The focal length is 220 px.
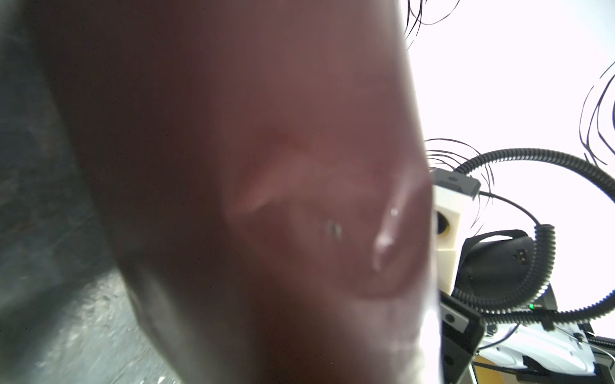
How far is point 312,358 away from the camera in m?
0.061

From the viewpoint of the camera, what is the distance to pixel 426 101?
557mm

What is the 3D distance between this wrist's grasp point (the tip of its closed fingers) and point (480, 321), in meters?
0.137

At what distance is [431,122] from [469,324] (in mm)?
538

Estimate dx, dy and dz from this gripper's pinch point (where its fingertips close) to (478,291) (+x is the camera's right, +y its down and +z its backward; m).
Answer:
(0.153, 0.030, -0.094)

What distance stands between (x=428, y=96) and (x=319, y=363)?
0.646 m

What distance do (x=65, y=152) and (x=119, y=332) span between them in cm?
6.8

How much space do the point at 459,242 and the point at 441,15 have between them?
598 mm

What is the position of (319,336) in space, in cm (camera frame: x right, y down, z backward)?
(0.4, 3.9, -6.2)

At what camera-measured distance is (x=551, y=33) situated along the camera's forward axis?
46.1 centimetres

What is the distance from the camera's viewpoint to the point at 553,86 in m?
0.485

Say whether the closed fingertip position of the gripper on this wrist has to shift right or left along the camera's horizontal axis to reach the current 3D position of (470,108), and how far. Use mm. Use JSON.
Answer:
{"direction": "right", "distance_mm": 412}

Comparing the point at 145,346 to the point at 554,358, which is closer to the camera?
the point at 145,346

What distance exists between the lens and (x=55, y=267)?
0.223 ft

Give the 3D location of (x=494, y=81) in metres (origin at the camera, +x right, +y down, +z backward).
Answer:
(0.448, -0.250, -0.508)

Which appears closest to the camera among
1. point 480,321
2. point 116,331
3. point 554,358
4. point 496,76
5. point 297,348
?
point 297,348

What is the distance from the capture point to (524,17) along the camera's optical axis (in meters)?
0.464

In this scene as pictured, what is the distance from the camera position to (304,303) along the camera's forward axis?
0.063 meters

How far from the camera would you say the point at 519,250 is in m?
0.180

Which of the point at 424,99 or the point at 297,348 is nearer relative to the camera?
the point at 297,348

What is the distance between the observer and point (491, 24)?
1.578ft

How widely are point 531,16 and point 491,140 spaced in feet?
0.807

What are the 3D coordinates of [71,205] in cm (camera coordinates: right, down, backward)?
(-7.7, 0.3, -7.1)

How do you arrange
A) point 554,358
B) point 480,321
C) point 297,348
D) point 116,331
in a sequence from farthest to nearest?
1. point 554,358
2. point 480,321
3. point 116,331
4. point 297,348

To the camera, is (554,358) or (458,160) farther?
(458,160)

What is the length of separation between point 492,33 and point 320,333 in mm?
705

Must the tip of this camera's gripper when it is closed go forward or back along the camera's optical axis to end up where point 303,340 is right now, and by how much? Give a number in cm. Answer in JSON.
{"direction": "back", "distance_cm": 3.4}
